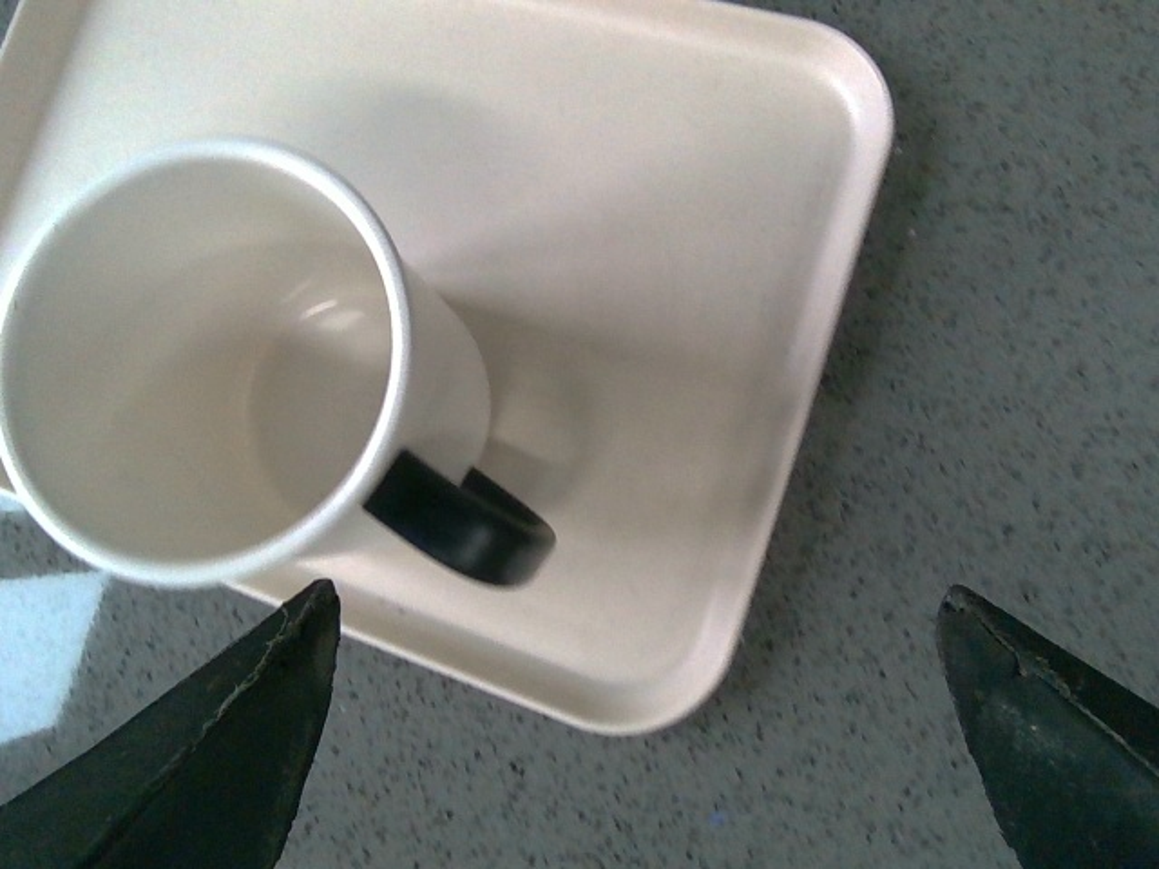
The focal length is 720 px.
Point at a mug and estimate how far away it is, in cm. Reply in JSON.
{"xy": [236, 379], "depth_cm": 22.9}
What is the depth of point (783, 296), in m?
0.223
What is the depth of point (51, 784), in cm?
6.3
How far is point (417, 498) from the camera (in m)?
0.151
